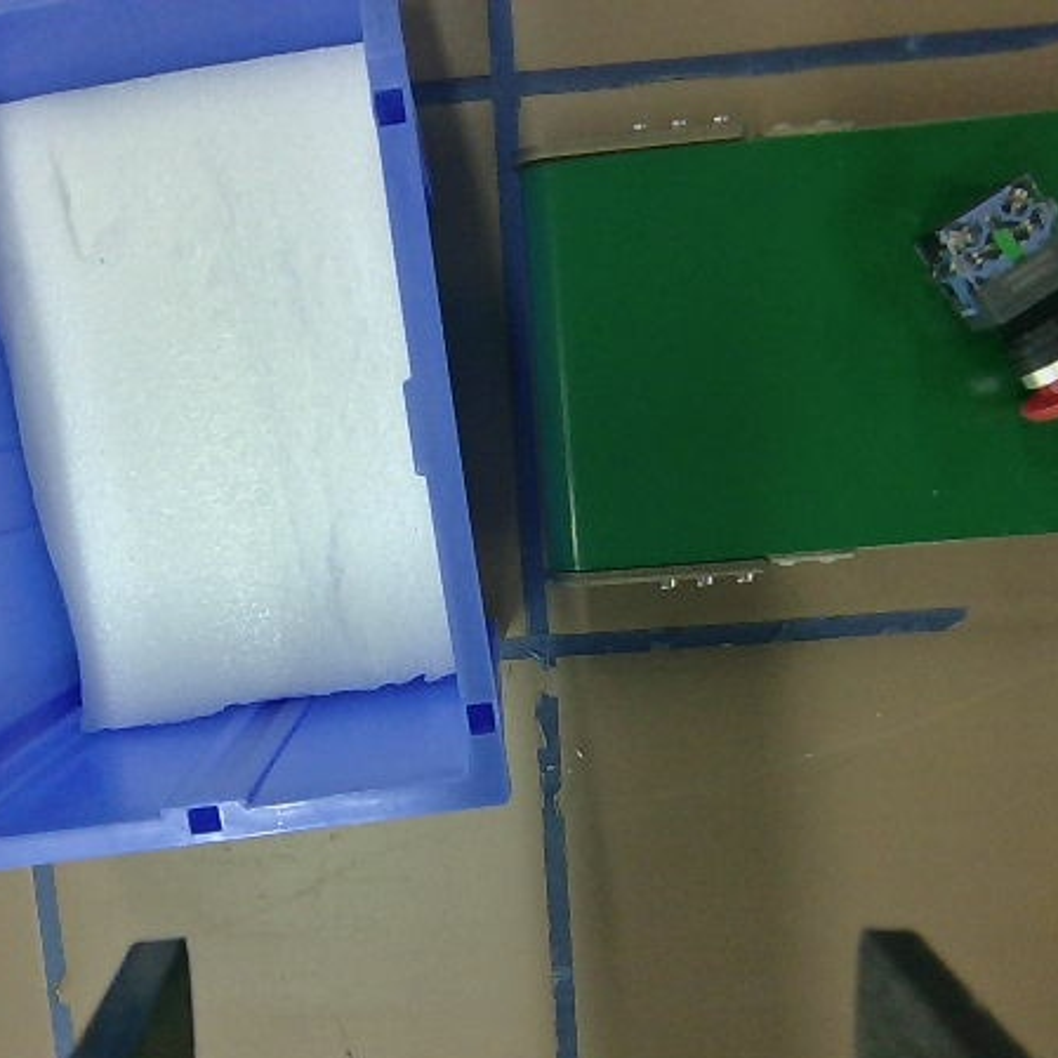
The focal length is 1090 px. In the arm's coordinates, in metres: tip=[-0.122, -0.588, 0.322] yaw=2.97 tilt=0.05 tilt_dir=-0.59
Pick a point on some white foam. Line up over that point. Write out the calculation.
White foam: pixel (184, 234)
Where the gripper would land: (500, 692)
Gap right in the picture: about -0.122 m
Gap up in the picture: about 0.169 m
Picture right, in the arm's axes = (cos(yaw), sin(yaw)) = (cos(2.97), sin(2.97)) = (-0.985, 0.171)
Picture up, in the arm's axes = (-sin(yaw), cos(yaw)) = (-0.171, -0.985)
Move = gap right * picture right + gap up * picture up = -0.122 * (-0.985, 0.171) + 0.169 * (-0.171, -0.985) = (0.091, -0.187) m
Target = tip + move = (-0.122, -0.588) + (0.091, -0.187) = (-0.031, -0.775) m
Distance to move = sqrt(0.091^2 + (-0.187)^2) = 0.208 m
Lined up before moving (within 0.02 m)? 0.208 >= 0.02, so no
